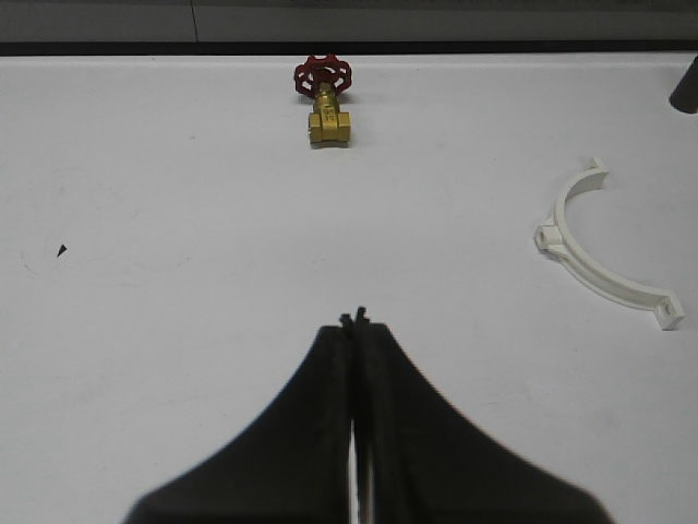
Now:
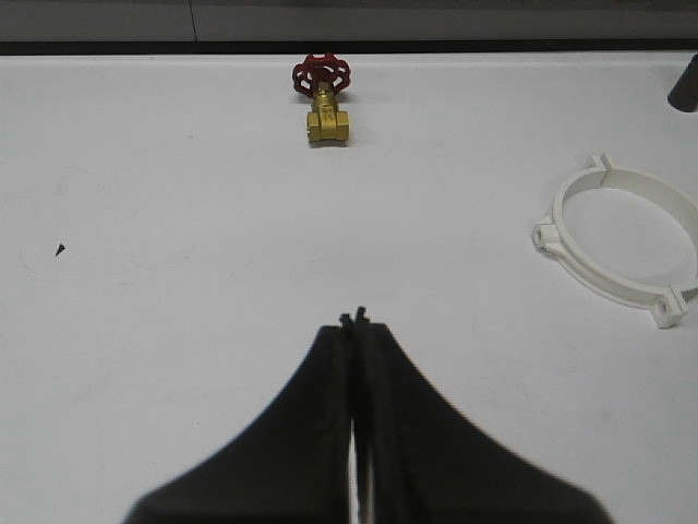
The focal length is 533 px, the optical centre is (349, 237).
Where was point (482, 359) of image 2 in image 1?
[484, 361]
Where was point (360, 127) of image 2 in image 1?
[362, 127]
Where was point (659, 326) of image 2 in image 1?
[662, 328]
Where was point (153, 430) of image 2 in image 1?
[154, 431]
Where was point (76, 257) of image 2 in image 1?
[78, 257]
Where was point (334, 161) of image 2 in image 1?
[335, 161]
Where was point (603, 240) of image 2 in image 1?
[605, 242]
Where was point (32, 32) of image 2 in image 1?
[33, 32]
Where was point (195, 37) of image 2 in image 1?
[196, 38]
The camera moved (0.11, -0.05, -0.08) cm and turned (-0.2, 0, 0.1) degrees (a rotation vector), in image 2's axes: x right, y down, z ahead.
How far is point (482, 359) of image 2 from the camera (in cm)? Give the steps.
Match in image 1: (484, 361)
Lens distortion: small
With the camera's turn undone = (484, 361) rotated by (0.2, 0, -0.1) degrees = (484, 359)
Disparity in x = 484 - 482 = 2 px, too small to triangulate
Depth by eye ~ 34.8 cm
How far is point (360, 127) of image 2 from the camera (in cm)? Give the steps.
Match in image 1: (362, 127)
Lens distortion: small
With the camera's turn undone = (362, 127) rotated by (0.2, 0, -0.1) degrees = (362, 125)
Disparity in x = 362 - 360 = 2 px, too small to triangulate
Depth by eye ~ 47.8 cm
